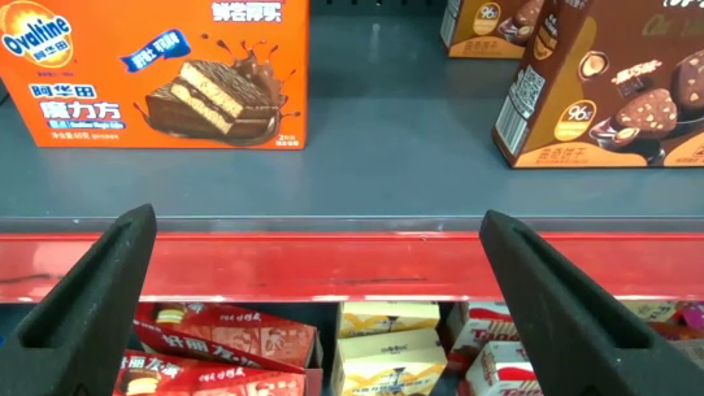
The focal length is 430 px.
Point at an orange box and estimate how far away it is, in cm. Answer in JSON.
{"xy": [135, 73], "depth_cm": 26.6}
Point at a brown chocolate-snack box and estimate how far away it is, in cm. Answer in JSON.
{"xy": [607, 108], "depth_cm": 23.6}
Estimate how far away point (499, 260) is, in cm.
11.1
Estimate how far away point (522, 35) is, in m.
0.378
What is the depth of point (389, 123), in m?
0.315
